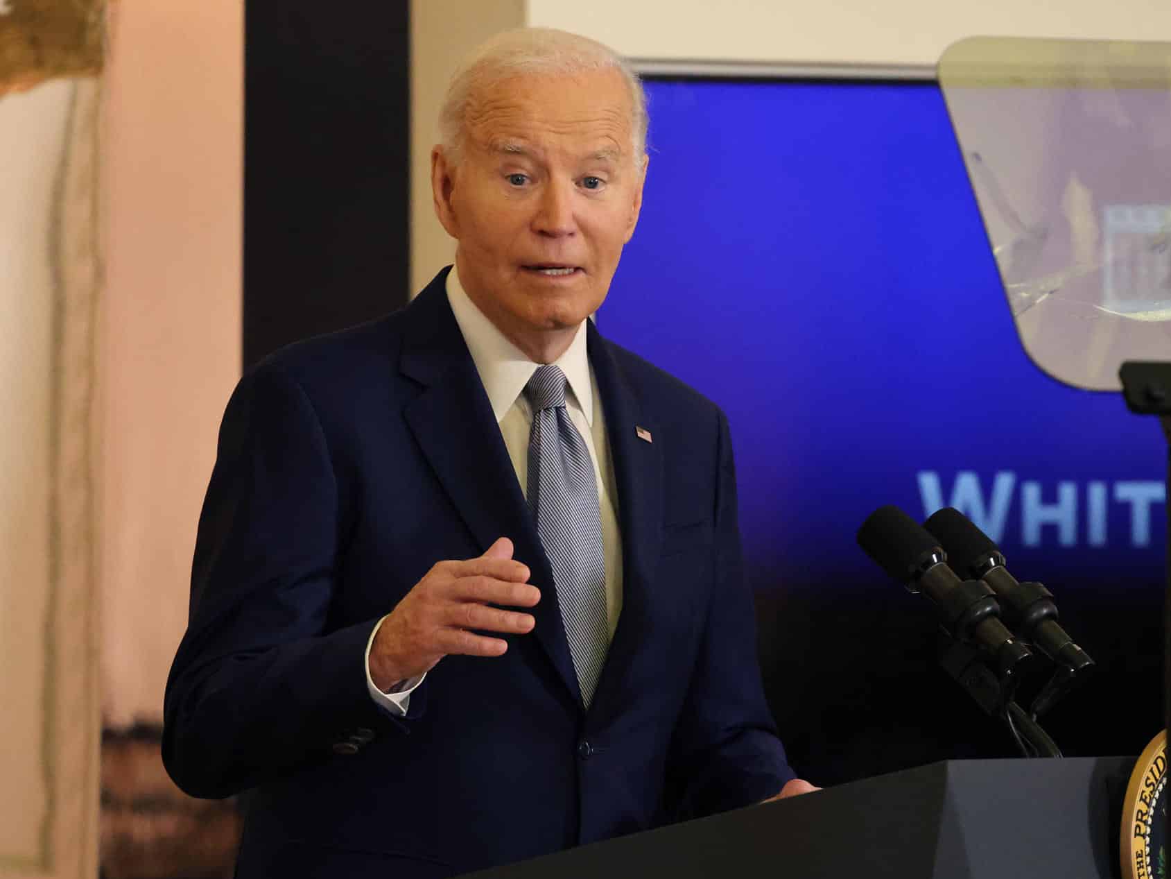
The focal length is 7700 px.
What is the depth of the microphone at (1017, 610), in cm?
567.8
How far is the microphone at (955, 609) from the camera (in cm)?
568.1
